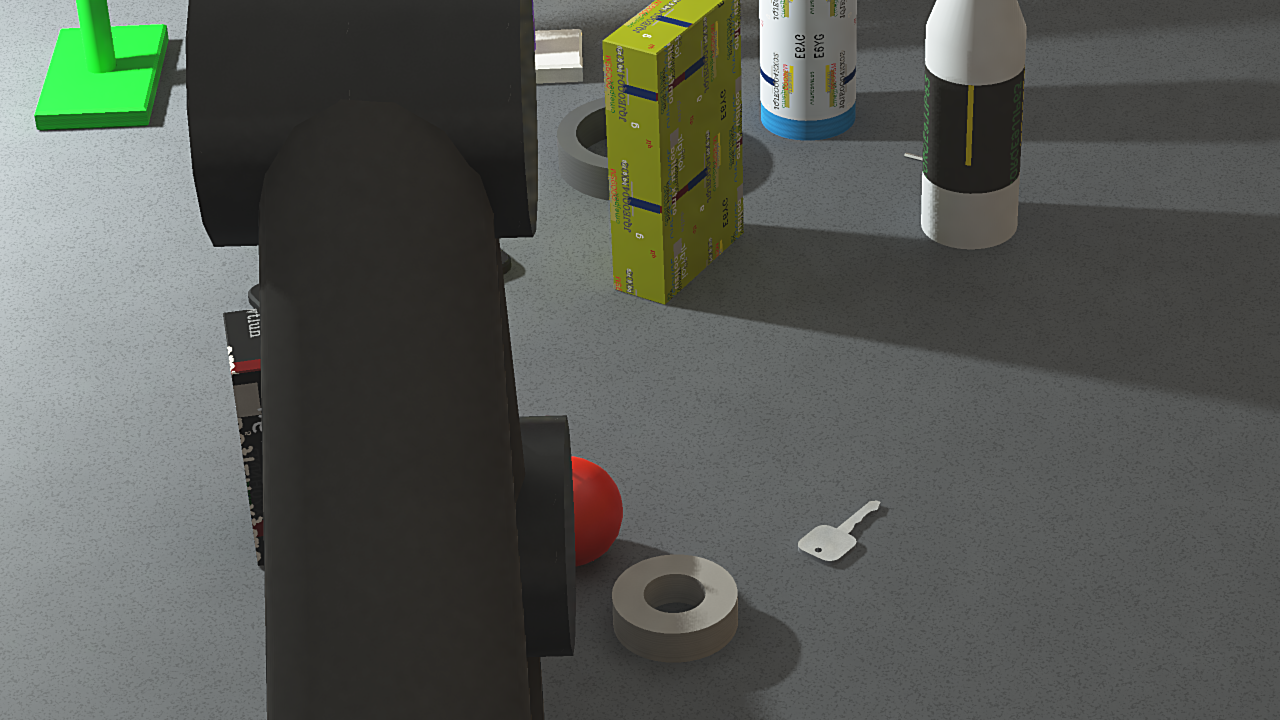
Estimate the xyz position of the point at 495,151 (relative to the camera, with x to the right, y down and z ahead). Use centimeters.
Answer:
(-4.8, -6.9, 93.4)

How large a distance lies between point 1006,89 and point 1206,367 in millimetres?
206

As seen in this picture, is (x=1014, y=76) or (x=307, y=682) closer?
(x=307, y=682)

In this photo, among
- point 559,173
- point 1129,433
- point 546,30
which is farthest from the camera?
point 546,30

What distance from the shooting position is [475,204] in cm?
92.9

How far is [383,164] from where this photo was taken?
0.914 metres

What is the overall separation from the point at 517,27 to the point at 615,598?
1.869ft

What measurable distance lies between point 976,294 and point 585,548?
0.356 metres

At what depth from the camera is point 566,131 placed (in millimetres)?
1843

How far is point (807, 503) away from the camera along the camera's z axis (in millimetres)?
1543

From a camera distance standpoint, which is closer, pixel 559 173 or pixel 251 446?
pixel 251 446

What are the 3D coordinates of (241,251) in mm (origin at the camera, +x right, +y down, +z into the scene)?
(-250, -68, 1779)

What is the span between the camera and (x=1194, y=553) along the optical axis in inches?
58.86

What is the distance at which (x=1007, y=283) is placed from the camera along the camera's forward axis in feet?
5.638

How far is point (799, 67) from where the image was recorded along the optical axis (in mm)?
1841

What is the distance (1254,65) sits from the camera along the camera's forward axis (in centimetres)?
193.5

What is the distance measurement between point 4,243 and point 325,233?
945 mm
